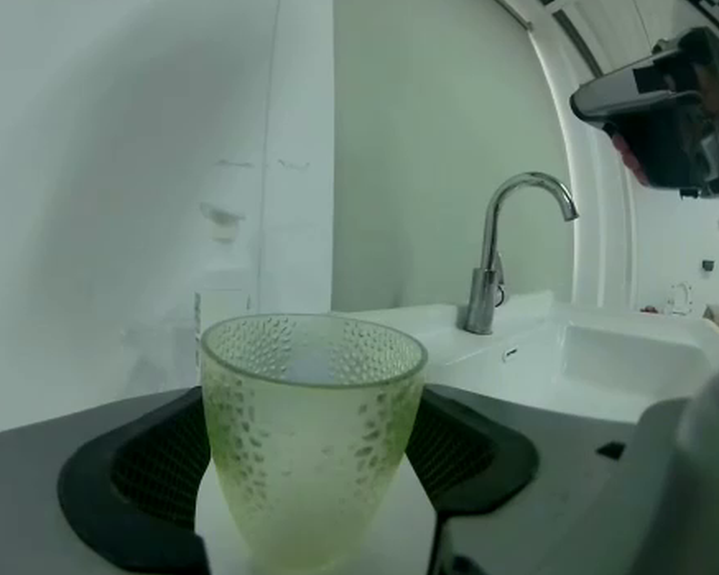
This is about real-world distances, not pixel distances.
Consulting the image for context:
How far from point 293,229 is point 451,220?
1.605 feet

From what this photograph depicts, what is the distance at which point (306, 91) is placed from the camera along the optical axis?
0.278 m

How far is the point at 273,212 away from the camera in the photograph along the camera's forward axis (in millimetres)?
280

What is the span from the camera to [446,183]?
62.9 cm

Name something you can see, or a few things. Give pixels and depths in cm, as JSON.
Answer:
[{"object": "cup", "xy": [311, 447], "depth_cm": 8.9}]

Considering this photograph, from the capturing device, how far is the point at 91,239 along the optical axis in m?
0.173

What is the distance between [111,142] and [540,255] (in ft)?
4.238

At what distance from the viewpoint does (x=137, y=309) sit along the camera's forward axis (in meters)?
0.211

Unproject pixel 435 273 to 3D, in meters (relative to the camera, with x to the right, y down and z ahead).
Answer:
(0.189, -0.033, 0.622)

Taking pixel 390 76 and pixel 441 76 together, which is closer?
pixel 390 76

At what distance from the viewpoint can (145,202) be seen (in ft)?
0.660

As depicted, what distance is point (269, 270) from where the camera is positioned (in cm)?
28.7

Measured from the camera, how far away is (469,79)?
0.689 metres

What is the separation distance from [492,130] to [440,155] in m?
0.348

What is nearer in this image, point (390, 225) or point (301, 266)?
point (301, 266)

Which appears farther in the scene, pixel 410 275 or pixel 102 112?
pixel 410 275

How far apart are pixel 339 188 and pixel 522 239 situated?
0.738 meters

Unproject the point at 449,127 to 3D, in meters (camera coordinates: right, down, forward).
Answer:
(0.278, -0.452, 0.632)
